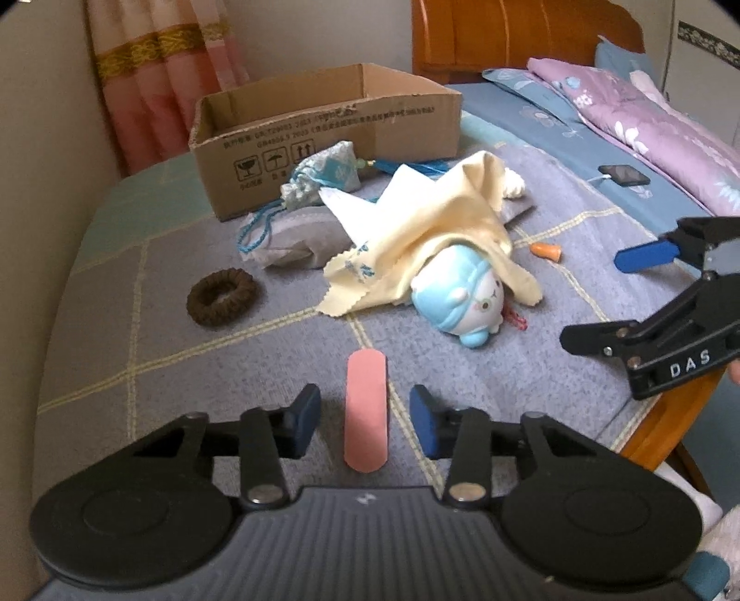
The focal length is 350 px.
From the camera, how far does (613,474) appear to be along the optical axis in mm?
55

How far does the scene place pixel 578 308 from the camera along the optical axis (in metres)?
0.20

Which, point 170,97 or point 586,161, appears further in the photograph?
point 586,161

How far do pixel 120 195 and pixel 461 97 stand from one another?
0.43 metres

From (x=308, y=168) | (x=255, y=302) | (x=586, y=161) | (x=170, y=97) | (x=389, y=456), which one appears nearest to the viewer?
(x=389, y=456)

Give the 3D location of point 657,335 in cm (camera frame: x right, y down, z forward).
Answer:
(13.5, 1.1, 11.6)

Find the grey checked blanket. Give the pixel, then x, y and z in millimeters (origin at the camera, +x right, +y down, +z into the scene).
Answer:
(138,370), at (-146, 38, 184)

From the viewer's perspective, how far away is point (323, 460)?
14.9 centimetres

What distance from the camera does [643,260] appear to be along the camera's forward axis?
0.20 metres

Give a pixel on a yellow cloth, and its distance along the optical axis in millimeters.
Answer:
[439,231], 175 millimeters

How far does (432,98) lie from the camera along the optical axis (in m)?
0.27

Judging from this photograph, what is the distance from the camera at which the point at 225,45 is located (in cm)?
56.8

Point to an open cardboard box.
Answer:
[323,125]

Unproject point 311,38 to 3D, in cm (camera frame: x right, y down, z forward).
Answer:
(-17.7, -89.2, 85.2)

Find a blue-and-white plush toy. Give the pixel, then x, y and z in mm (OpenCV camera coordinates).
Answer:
[458, 300], at (44, -5, 162)

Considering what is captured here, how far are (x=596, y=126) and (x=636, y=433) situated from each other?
97.7cm

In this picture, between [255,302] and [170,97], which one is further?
[170,97]

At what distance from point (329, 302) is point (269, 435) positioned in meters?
0.13

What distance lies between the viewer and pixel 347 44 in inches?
35.85

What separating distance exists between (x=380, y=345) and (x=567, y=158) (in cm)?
71.6

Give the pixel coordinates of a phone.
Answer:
(624, 175)

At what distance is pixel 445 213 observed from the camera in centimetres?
16.7

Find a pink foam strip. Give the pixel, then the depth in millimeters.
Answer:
(365, 407), 166 millimeters
